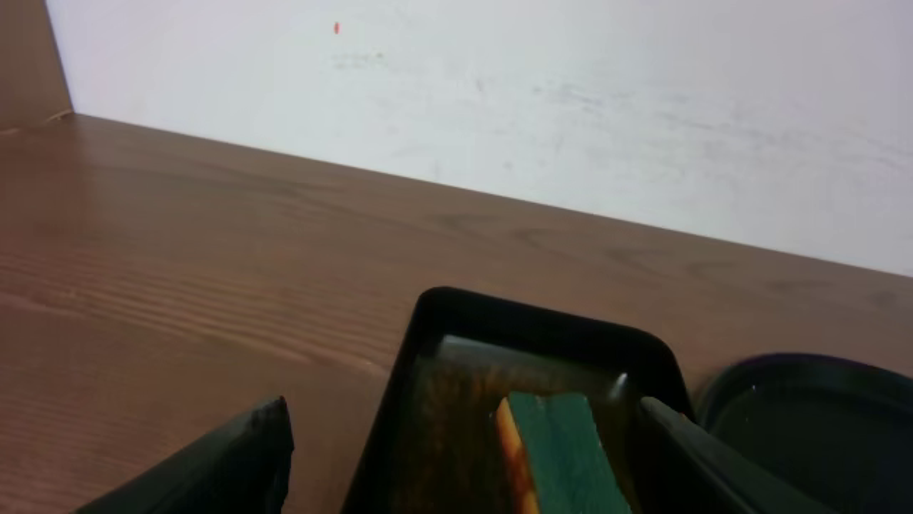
Prompt: distance from camera to the rectangular dark tray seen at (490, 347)?
Response: ~13.8 inches

Prompt: Which way is the rectangular dark tray from the gripper, left or right?
Response: right

